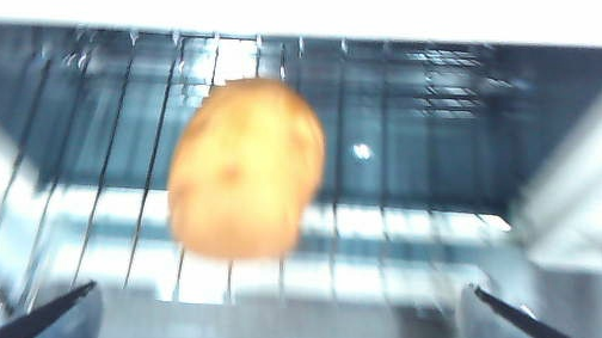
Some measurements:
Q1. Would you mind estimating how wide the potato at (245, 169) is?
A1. 6.3 cm.

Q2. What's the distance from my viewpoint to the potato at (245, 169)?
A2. 20.5 cm.

